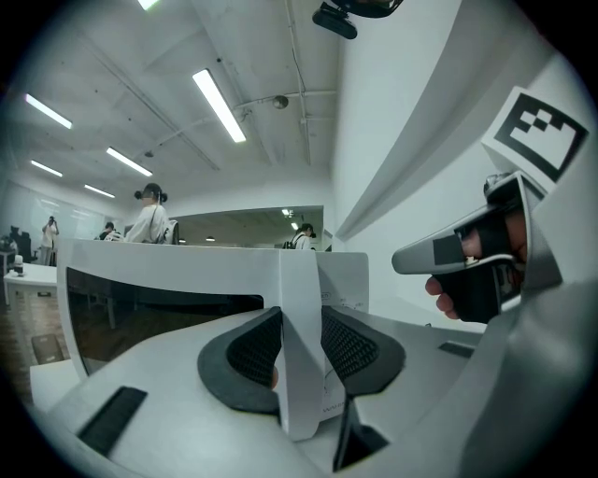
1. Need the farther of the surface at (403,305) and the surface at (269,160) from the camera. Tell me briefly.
The surface at (269,160) is more distant.
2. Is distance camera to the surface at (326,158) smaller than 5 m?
Yes
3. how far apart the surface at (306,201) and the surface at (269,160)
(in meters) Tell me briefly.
Around 1.33 m.
